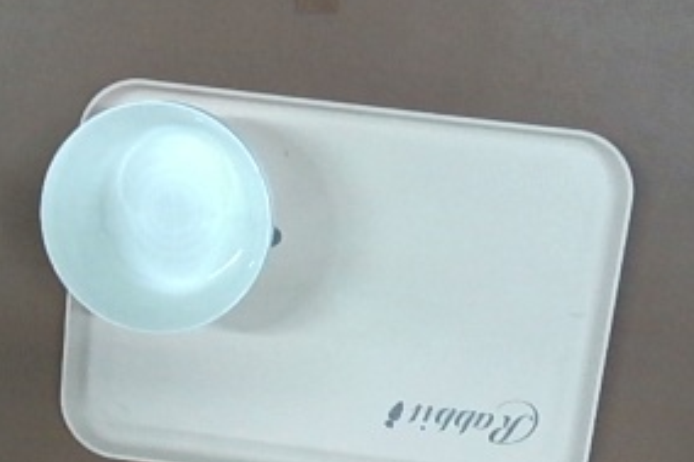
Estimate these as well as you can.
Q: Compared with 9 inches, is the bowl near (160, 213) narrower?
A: Yes.
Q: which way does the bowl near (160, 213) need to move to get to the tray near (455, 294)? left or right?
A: Right.
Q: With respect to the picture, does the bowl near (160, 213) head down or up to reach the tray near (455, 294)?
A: Down.
